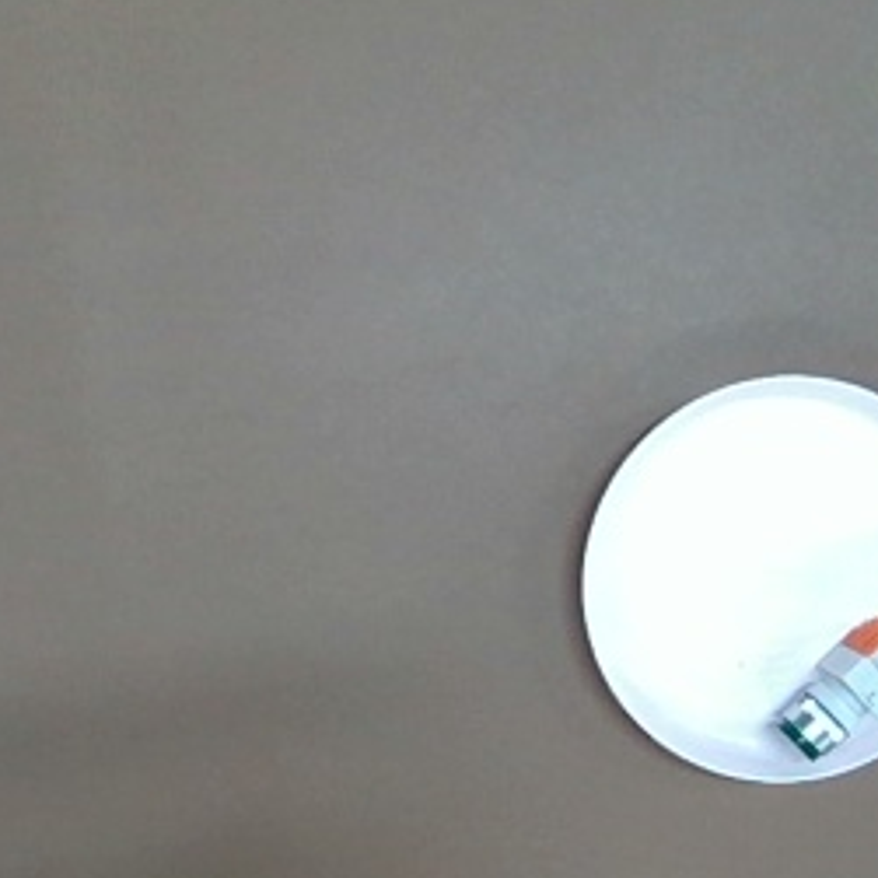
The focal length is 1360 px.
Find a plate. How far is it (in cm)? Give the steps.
Position in the image: (795, 508)
Endpoints: (785, 379), (785, 781)
Size in the image = 781 - 379 = 402 px
True size: about 18.3 cm
Distance = focal length * true size / size in the image = 1360 * 18.3 / 402 = 61.9 cm
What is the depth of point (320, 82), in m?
0.598
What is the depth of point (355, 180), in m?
0.604
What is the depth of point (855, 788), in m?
0.638
